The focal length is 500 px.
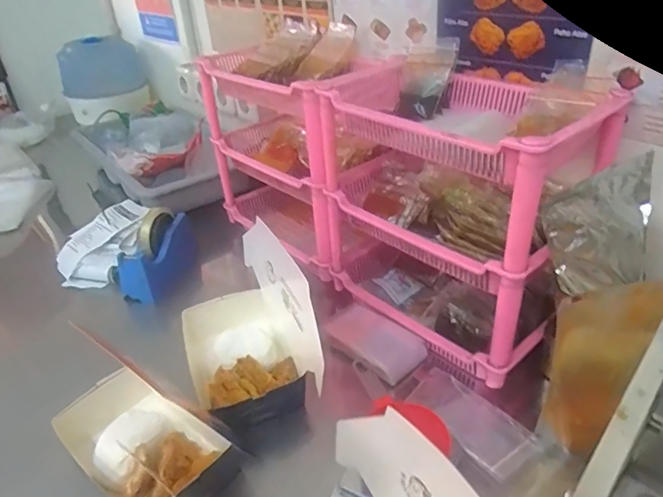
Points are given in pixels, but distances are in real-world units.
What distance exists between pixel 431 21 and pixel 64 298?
1079 mm

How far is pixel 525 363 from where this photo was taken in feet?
2.168

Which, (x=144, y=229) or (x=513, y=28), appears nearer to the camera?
(x=513, y=28)

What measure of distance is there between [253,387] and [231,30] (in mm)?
814

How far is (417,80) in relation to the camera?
2.287ft

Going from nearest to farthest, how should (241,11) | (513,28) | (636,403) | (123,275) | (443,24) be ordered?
1. (636,403)
2. (513,28)
3. (443,24)
4. (123,275)
5. (241,11)

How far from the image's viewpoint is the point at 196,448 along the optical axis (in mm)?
549

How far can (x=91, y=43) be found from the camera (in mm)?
1440

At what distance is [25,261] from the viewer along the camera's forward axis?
3.632 feet

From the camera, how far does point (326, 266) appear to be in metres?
0.797

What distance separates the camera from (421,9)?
69.9 cm

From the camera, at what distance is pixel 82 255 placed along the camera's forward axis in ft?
2.874

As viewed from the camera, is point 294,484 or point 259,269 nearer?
point 294,484

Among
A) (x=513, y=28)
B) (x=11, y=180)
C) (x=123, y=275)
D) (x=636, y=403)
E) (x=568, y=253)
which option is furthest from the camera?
(x=11, y=180)

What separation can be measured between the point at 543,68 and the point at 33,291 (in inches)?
46.06

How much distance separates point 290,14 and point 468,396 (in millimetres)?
746

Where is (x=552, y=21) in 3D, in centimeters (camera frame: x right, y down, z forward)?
(25.1, -25.7, 56.5)

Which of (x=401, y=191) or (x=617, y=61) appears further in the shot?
(x=401, y=191)

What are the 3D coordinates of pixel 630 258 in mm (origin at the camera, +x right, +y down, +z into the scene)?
(314, 11, 522)

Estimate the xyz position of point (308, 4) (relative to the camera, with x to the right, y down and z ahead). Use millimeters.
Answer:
(-41, -425, 867)

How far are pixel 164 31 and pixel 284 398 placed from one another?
1187 millimetres

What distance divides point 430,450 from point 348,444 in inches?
3.74

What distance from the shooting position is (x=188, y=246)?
90.1 cm
